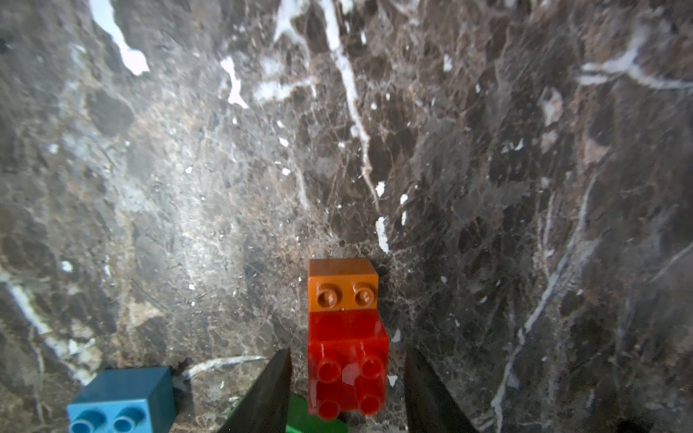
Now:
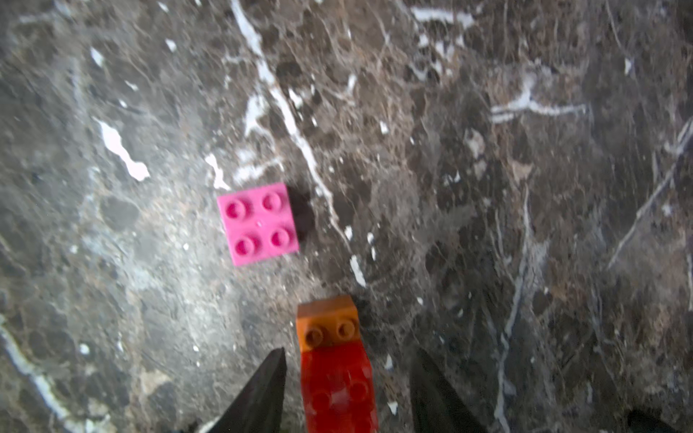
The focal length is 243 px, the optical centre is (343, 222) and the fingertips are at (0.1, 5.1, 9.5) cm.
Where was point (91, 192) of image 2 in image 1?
[74, 79]
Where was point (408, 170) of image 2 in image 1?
[465, 125]
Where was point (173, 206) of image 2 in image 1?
[176, 116]
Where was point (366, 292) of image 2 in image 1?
[387, 260]
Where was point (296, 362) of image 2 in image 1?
[300, 320]
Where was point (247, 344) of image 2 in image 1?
[249, 292]
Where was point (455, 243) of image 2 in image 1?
[497, 223]
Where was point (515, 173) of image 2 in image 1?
[587, 154]
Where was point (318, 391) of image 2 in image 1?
[327, 360]
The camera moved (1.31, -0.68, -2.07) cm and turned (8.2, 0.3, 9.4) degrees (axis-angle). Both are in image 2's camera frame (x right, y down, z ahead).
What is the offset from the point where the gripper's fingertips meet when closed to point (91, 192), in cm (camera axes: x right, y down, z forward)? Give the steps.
Match in image 1: (74, 79)
Lens distortion: small, but non-square pixels can throw off triangulation
Depth by eye ≈ 12.0 cm
Right of the camera = (x - centre x) × depth / focal length = (91 - 343) × 12.0 / 243 = -12.4 cm
Down from the camera = (y - centre y) × depth / focal length = (192 - 222) × 12.0 / 243 = -1.5 cm
From the fingertips = (right, down, depth) - fingertips = (-12.4, -1.5, 12.0) - (0.1, 5.1, 9.5) = (-12.5, -6.6, 2.5) cm
Between the fingers? no
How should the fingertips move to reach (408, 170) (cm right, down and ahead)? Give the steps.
Match in image 1: (465, 125)
Lens distortion: small
Without the rotation = (465, 125) rotated by (-8.2, -0.3, -9.4) degrees = (444, 146)
Disparity in x = 444 - 408 = 36 px
Pixels from centre = 444 - 343 = 101 px
Depth = (focal length × move right - pixels from centre × move ahead) / disparity = (243 × 1.31 - 101 × (-2.07)) / 36 = (318.33 - (-209.07)) / 36 = 527.4 / 36 = 14.6 cm
Right of the camera ≈ 3.9 cm
Down from the camera ≈ -2.9 cm
From the fingertips = (right, down, depth) - fingertips = (3.9, -2.9, 14.6) - (0.1, 5.1, 9.5) = (3.8, -8.0, 5.1) cm
Between the fingers? no
